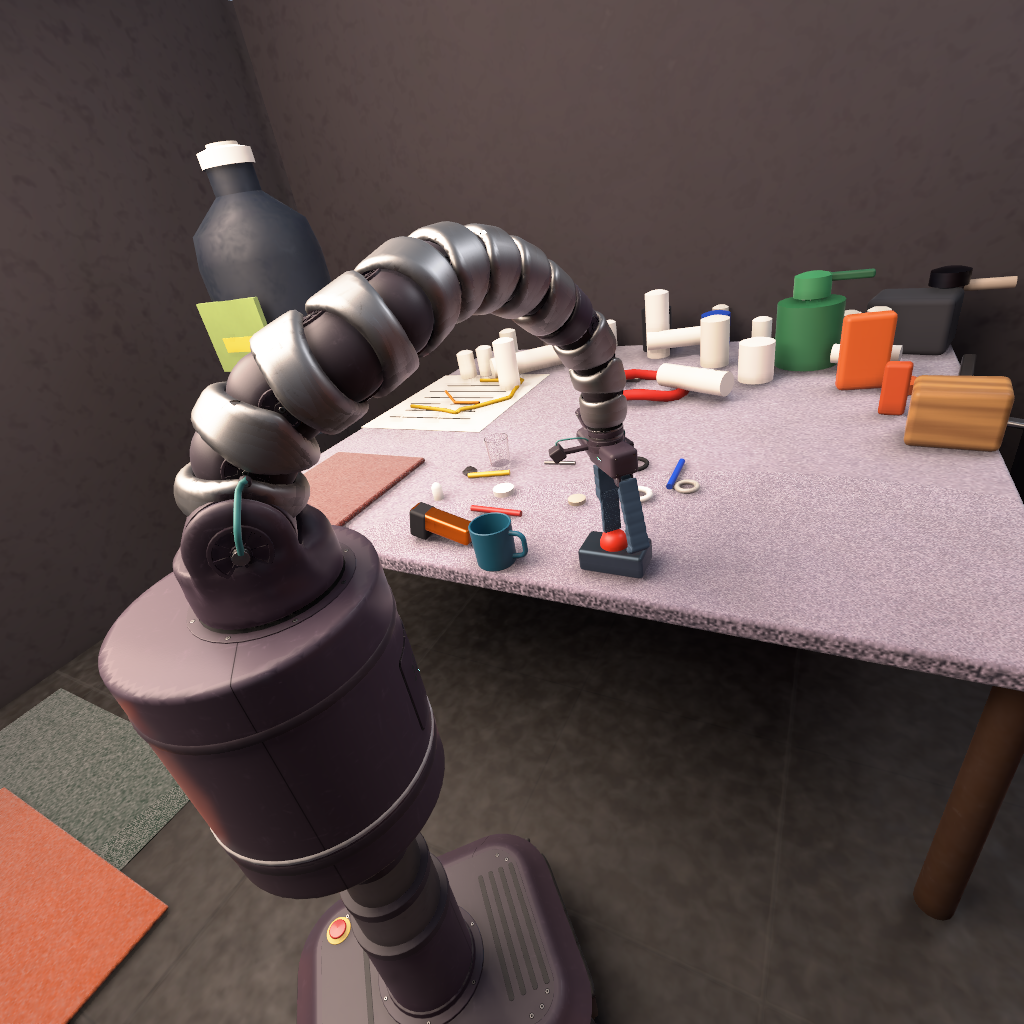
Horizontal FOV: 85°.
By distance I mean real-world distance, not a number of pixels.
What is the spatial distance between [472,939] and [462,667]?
954 millimetres

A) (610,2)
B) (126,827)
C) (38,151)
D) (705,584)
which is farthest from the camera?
(38,151)

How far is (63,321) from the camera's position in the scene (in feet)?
7.283

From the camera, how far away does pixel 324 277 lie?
1.994 meters

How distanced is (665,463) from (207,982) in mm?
1616

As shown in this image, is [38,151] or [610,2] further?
[38,151]

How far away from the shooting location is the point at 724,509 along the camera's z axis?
48.64 inches

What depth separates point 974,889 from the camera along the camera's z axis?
1.161 m

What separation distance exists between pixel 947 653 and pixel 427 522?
0.974 meters

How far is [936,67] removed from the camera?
1702 mm

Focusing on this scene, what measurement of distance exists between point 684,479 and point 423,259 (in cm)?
99.6

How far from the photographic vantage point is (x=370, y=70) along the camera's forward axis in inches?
96.92

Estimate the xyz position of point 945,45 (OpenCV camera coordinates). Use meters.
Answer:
(1.299, -1.397, 1.671)

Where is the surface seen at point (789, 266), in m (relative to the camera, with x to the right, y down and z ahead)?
(1.061, -0.939, 2.133)

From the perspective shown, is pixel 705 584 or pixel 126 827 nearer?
pixel 705 584

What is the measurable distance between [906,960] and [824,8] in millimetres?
2541

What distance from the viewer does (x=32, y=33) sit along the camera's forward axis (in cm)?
204.8

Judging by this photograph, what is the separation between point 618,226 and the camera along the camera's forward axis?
2.332 metres

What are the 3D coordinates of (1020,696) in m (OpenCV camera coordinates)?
(0.749, 0.272, 0.822)

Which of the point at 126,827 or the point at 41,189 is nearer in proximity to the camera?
the point at 126,827

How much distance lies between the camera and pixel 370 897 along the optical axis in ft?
2.657

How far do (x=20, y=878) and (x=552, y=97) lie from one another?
10.180 feet

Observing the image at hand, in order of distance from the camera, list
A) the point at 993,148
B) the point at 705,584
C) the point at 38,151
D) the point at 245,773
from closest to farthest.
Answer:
the point at 245,773 < the point at 705,584 < the point at 993,148 < the point at 38,151
